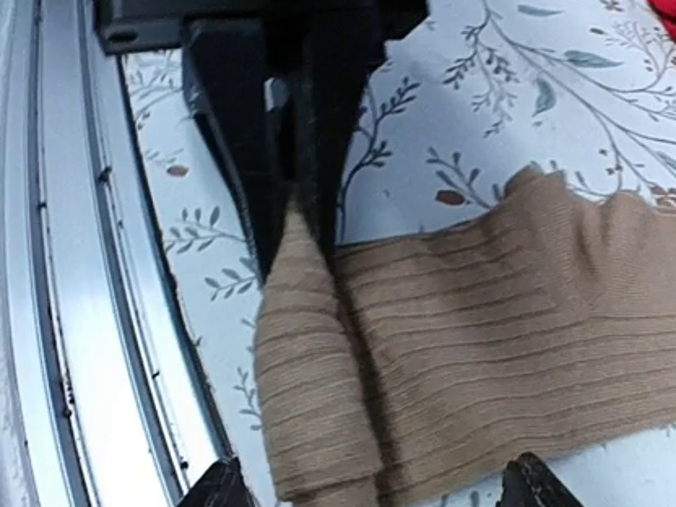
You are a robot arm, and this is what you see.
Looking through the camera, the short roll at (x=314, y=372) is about 5.0 inches away.
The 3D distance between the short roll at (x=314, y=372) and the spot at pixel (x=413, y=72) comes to 6.2 inches.
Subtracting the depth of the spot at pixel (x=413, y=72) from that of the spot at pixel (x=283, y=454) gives -4.5 inches.
